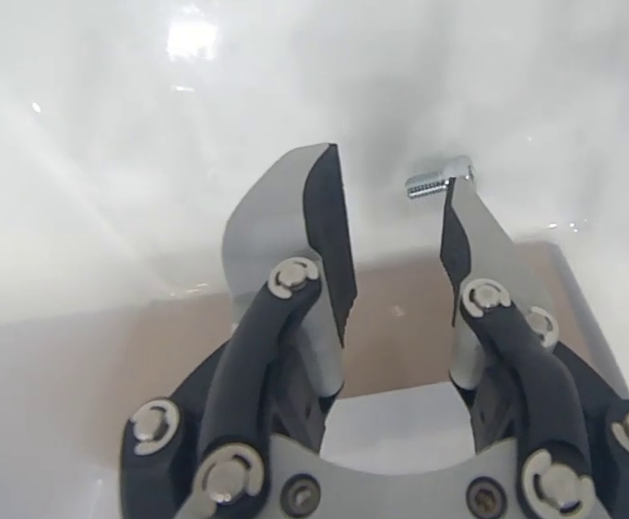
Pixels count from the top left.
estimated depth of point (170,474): 7.4cm
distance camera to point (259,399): 7.6cm
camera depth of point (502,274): 9.8cm
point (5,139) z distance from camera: 13.0cm
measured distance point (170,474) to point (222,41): 9.2cm
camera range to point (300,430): 8.8cm
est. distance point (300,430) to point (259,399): 1.6cm
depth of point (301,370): 9.4cm
